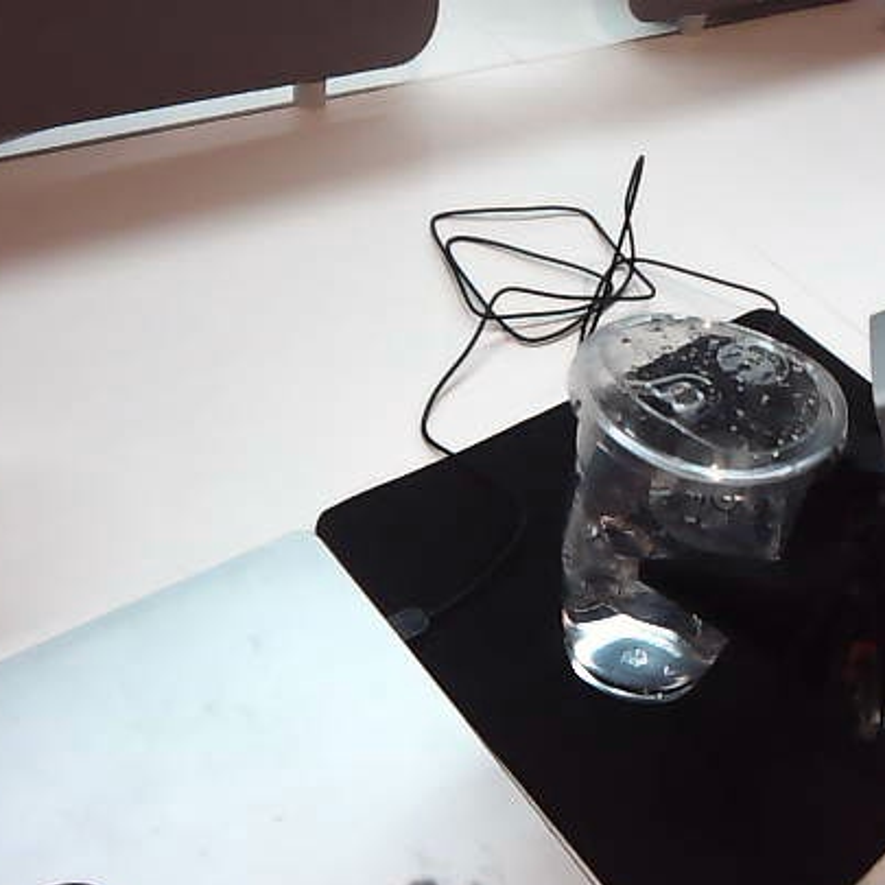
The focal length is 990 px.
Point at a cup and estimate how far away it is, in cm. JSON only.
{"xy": [709, 425], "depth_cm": 33.3}
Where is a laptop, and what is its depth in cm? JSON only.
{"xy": [156, 829], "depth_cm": 36.7}
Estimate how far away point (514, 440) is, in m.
0.552
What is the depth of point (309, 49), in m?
0.703
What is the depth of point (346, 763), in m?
0.397
